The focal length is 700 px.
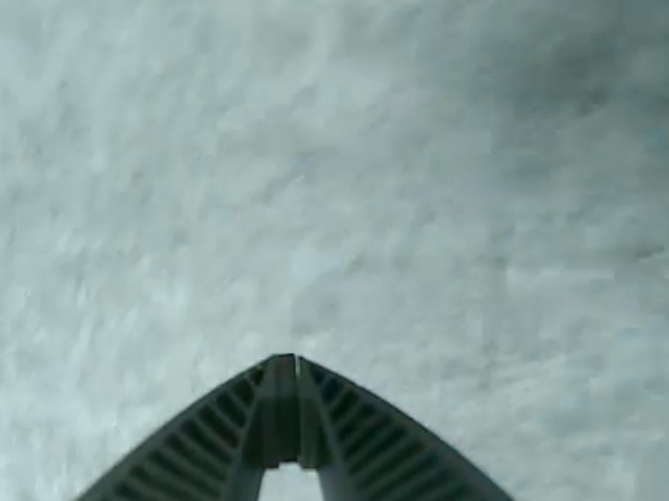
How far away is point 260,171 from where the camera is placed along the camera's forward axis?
23.4 centimetres

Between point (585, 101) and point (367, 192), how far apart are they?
0.238 feet

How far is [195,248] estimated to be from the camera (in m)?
0.242

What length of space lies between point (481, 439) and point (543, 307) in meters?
0.050

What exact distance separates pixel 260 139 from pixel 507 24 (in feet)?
0.281

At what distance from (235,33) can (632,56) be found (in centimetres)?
12.3

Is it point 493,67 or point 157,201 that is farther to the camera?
point 157,201

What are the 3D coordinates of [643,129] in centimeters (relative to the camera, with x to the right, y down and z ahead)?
(9.4, -3.7, 21.5)

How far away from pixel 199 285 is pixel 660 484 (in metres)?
0.168

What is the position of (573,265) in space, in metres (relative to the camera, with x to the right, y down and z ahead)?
(0.076, 0.005, 0.224)

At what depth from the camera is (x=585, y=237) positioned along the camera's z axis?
0.222m

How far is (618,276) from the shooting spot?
22.3 cm

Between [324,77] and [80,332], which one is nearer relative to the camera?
[324,77]

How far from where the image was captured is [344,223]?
0.764 ft

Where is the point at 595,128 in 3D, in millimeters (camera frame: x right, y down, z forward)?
(80, -38, 216)

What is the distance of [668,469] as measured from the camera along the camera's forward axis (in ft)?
0.755

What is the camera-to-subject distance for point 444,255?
230 millimetres

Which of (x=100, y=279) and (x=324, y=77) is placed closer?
(x=324, y=77)

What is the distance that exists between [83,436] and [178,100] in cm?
12.8

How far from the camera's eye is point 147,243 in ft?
0.803

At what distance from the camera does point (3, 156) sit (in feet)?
0.812
